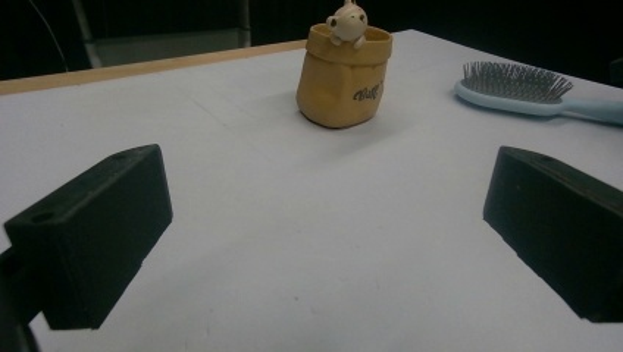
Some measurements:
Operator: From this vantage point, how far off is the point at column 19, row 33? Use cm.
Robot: About 120.6 cm.
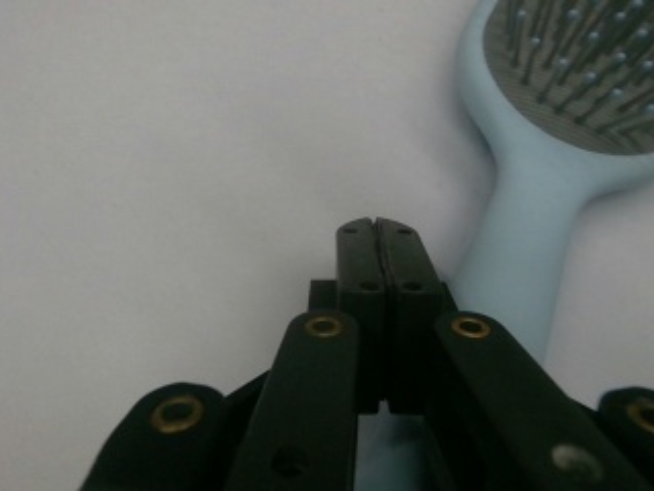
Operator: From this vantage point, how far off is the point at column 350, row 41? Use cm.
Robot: About 15.4 cm.
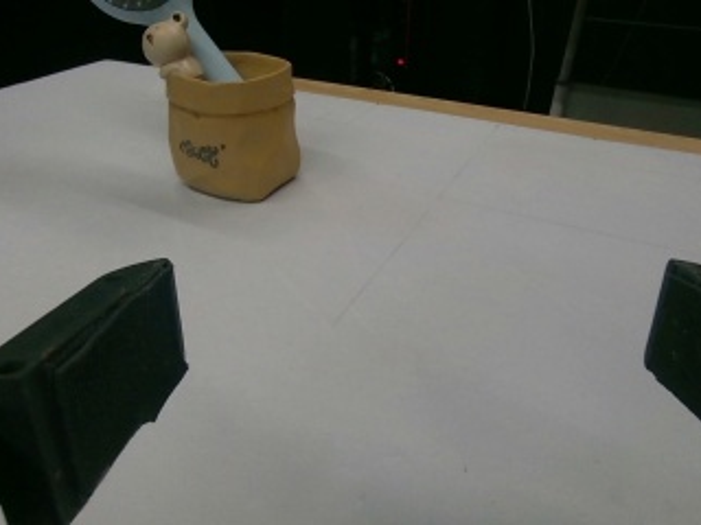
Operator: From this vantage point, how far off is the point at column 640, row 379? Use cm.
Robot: About 18.3 cm.
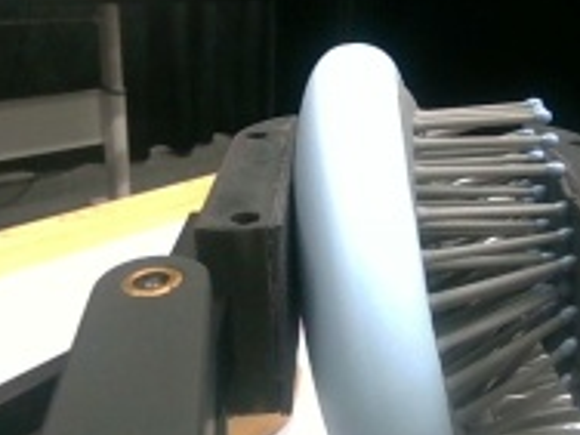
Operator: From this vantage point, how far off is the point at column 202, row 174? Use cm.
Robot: About 243.5 cm.
